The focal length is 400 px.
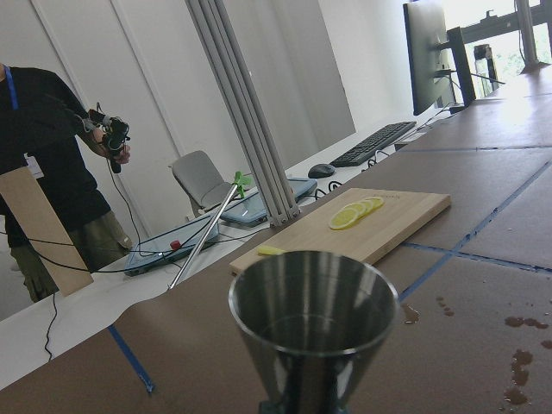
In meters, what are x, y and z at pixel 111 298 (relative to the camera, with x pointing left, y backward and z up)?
(0.438, -1.067, -0.238)

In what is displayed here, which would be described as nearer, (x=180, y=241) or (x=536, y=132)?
(x=536, y=132)

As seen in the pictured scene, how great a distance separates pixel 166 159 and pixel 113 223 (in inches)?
42.52

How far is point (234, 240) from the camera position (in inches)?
45.86

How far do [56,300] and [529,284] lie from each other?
1.214 metres

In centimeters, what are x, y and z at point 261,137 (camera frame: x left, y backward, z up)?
(2.9, -79.4, 14.2)

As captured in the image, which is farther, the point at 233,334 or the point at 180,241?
the point at 180,241

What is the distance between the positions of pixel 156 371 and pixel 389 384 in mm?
308

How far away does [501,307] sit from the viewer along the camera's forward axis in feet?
1.401

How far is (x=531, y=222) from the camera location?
55.3 cm

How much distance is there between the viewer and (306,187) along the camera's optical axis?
1.284 m

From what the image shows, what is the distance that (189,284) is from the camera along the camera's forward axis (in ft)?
2.442

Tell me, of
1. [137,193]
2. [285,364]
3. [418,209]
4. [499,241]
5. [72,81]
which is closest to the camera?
[285,364]

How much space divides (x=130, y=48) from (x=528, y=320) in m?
2.629

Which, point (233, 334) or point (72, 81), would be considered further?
point (72, 81)

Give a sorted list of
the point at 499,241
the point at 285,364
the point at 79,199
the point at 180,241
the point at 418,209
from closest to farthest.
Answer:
1. the point at 285,364
2. the point at 499,241
3. the point at 418,209
4. the point at 180,241
5. the point at 79,199

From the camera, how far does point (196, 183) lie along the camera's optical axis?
2.205 m

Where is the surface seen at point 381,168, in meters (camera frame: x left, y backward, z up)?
(-0.258, -0.983, 0.100)

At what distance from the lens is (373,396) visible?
0.379 metres

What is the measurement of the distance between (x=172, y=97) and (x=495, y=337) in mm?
2585

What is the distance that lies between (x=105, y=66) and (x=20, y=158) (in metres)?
1.528

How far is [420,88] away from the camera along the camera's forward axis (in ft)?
3.952

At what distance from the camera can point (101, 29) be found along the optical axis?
2.383 m
